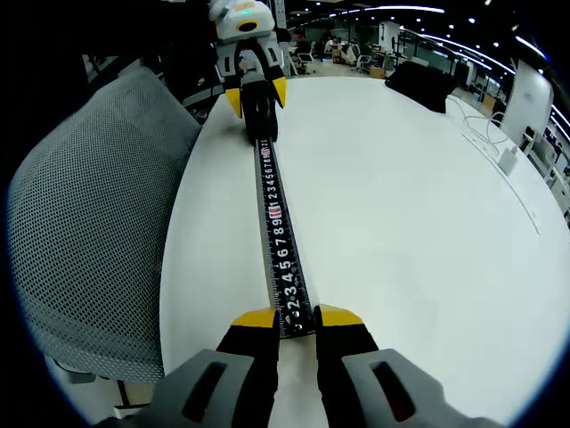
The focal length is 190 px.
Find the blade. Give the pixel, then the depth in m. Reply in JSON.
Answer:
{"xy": [275, 223], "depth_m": 0.162}

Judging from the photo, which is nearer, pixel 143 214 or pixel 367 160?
pixel 143 214

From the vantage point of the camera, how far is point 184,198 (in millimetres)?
208

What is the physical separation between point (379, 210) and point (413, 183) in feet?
0.238

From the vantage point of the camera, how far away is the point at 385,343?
104 mm

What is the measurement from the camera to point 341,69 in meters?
3.543

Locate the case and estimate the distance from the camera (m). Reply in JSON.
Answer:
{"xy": [259, 114], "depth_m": 0.219}

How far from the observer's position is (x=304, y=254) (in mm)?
154

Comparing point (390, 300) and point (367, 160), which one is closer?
point (390, 300)

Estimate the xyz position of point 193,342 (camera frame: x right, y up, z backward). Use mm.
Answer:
(-79, -99, -113)

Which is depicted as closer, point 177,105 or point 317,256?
point 317,256

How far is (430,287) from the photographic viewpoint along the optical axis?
0.123 m

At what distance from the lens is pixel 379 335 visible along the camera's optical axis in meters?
0.109

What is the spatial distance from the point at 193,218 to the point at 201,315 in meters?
0.105

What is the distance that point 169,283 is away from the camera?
0.472ft

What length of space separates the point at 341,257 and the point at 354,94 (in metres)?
0.442

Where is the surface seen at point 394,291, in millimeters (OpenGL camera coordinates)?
(82, -57, -127)

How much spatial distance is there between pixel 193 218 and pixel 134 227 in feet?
0.247

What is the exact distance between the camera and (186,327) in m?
0.120
